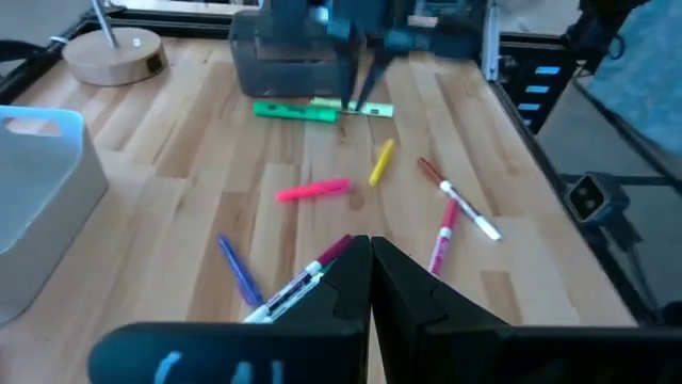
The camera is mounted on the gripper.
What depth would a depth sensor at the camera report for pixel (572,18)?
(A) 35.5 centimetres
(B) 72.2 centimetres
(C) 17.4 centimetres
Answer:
B
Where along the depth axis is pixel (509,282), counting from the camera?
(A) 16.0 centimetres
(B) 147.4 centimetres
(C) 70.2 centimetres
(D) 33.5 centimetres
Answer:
D
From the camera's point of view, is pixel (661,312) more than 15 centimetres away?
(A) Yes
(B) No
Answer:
A
